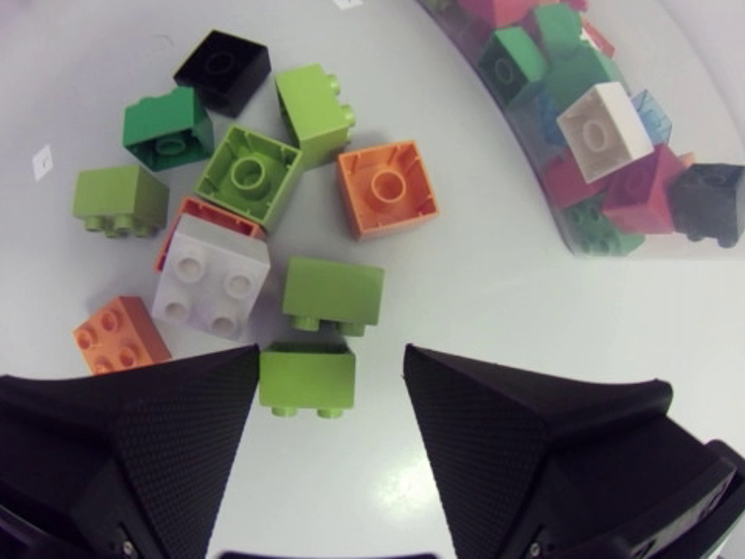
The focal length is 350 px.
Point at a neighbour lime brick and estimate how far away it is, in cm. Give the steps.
Location: (331, 295)
Edge pixels: (285, 288), (380, 300)
Size in pixels = sqrt((380 - 285)^2 + (300 - 288)^2) = 96 px
Real size: about 3.1 cm
Distance from the camera = focal length * real size / size in pixels = 350 * 3.1 / 96 = 11.3 cm
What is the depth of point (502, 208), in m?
0.153
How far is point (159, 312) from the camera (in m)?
0.104
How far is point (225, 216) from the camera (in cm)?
12.4
